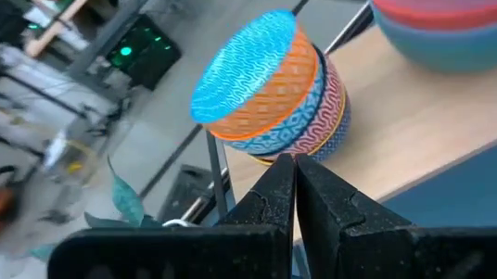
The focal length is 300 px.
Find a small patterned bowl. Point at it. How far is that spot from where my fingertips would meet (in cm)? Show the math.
Where the fingertips would meet: pixel (292, 166), depth ≈ 11.0 cm
Small patterned bowl: pixel (259, 97), depth ≈ 21.3 cm
Ahead = object depth − fingertip depth = 21.3 − 11.0 = 10.3 cm
Right of the fingertips ≈ -1.4 cm
Down from the fingertips ≈ -3.1 cm
Distance = √(ahead² + right² + down²) = √(10.3² + (-1.4)² + (-3.1)²) = 10.8 cm
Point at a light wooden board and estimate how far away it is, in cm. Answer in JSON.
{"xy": [430, 116], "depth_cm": 27.0}
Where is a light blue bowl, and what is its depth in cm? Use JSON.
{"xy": [473, 50], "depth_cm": 23.0}
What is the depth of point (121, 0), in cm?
225.7
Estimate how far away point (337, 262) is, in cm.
6.1
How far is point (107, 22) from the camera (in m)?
2.17
